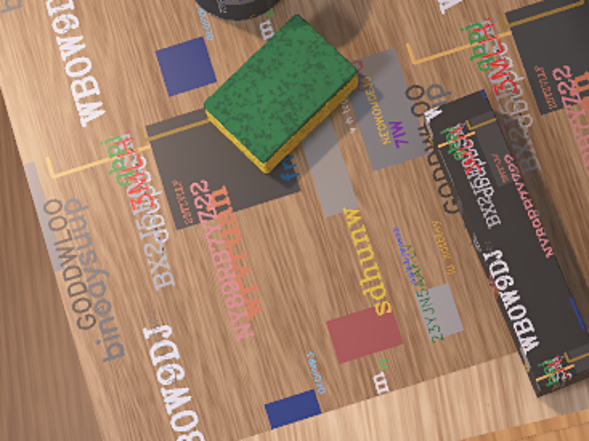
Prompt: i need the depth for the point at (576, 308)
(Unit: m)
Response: Approx. 1.33 m.

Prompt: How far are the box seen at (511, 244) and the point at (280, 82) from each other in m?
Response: Approx. 0.19 m.

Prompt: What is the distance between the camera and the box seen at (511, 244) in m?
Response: Approx. 1.34 m.

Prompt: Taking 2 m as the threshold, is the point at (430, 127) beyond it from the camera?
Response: Nope.

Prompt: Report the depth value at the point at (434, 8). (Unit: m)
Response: Approx. 1.42 m.

